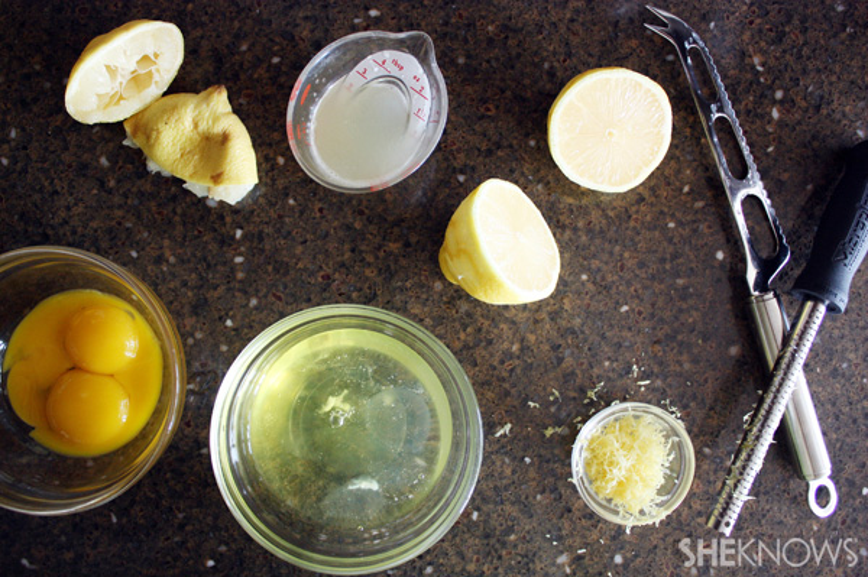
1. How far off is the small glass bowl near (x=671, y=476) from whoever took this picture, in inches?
16.6 in.
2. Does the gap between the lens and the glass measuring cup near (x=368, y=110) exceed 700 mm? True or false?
False.
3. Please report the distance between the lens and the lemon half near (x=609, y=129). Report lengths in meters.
0.403 m.
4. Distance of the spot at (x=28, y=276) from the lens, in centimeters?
37.4 cm.
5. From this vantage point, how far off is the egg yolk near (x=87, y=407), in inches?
14.3 in.
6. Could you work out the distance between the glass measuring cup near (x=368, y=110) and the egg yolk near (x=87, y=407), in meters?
0.186 m.
